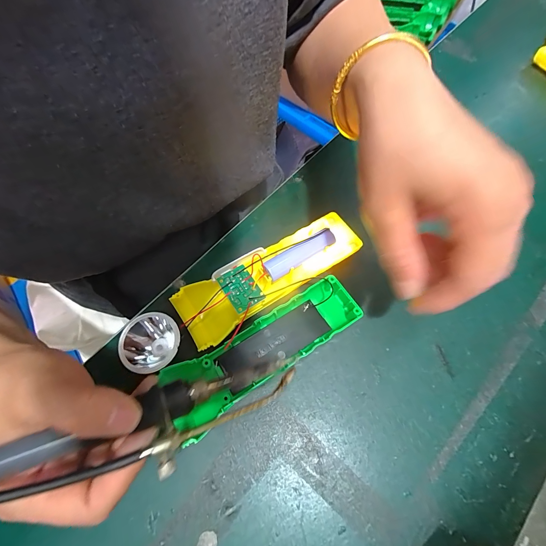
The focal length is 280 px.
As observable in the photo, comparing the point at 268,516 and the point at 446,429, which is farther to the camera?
the point at 446,429

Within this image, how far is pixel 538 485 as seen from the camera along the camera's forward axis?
0.200 metres

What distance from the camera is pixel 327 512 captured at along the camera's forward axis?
0.189m

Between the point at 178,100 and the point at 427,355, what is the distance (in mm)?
256

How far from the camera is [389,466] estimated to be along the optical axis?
0.201 metres

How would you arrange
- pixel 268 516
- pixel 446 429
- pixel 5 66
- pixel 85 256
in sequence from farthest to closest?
pixel 85 256
pixel 446 429
pixel 268 516
pixel 5 66

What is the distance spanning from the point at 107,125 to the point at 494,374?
327mm

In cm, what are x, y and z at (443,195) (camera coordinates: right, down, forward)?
(7.9, -3.6, 13.6)

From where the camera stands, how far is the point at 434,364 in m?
0.229

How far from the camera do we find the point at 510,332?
24.2cm

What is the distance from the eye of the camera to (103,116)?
0.543ft

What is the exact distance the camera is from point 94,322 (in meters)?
0.325

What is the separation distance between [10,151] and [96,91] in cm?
5.8

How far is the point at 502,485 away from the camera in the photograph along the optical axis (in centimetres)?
19.9

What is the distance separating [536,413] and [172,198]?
0.321m

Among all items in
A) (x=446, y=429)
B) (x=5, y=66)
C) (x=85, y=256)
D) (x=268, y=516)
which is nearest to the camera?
(x=5, y=66)

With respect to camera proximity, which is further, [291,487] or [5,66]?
[291,487]

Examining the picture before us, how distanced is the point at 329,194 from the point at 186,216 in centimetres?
16.4

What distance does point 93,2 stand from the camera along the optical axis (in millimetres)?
136

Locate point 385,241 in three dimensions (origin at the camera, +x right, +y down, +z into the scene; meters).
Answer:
(0.064, -0.018, 0.165)

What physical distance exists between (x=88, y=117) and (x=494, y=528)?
14.30 inches

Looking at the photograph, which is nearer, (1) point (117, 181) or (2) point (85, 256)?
(1) point (117, 181)

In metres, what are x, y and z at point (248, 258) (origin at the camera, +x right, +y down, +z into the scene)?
(-0.021, -0.012, 0.235)
